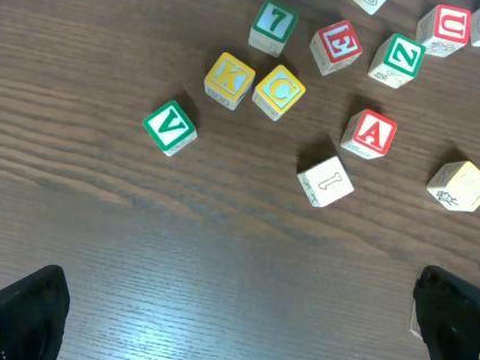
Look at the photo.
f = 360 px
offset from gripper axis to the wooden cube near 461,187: 17.6 cm right, then 7.3 cm down
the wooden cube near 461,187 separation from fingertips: 25.9 cm
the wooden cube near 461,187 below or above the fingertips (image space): above
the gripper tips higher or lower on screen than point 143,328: higher
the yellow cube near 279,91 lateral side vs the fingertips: right
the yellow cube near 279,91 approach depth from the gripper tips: 20.7 cm
